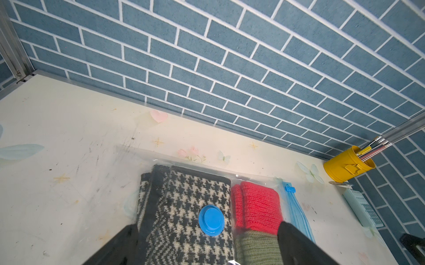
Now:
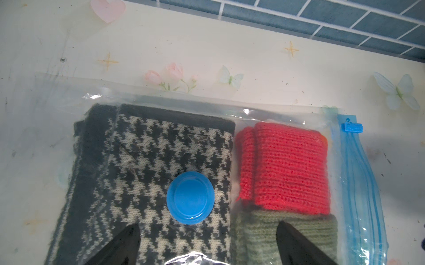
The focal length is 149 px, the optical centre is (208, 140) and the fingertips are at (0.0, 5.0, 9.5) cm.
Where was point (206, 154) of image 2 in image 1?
[218, 195]
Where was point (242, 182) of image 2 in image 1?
[237, 215]
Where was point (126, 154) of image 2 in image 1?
[176, 192]
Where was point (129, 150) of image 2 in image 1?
[177, 190]
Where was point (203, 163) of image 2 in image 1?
[217, 200]
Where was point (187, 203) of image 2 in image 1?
[211, 221]
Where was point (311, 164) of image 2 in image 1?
[272, 206]
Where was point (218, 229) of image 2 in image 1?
[227, 241]
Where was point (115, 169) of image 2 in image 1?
[170, 200]
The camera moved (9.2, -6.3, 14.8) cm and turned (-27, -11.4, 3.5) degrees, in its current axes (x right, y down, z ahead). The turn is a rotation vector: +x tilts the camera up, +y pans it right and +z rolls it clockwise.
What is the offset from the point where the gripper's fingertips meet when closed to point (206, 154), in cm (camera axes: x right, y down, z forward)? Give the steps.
Same point in image 1: (218, 195)
Lens distortion: small
With the camera's turn undone = (218, 195) rotated by (27, 11.4, -3.5) degrees = (249, 121)
Parallax in x = 249 − 206 = 43 px
Pixels from centre = 249 − 208 = 41 px
Depth = (focal length × move right − pixels from centre × move ahead) ÷ parallax = (149 × 9.2 − 41 × 14.8) ÷ 43 = (1370.8 − 606.8) ÷ 43 = 764 ÷ 43 = 17.8 cm
Right of the camera ≈ -0.2 cm
Down from the camera ≈ 1.5 cm
Offset = (right, down, depth) − fingertips = (-0.2, 1.5, 17.8) − (0.0, 5.0, 9.5) = (-0.2, -3.5, 8.3) cm
Would the fingertips close on that exact spot? no
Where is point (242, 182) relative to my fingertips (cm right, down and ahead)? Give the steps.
Same point in image 1: (237, 215)
Lens distortion: small, but non-square pixels can throw off triangulation
Depth by eye ≈ 18.8 cm
Right of the camera ≈ 4.3 cm
Down from the camera ≈ 5.0 cm
Offset = (right, down, depth) − fingertips = (4.3, 5.0, 18.8) − (0.0, 5.0, 9.5) = (4.3, 0.0, 9.3) cm
Would the fingertips close on that exact spot? no
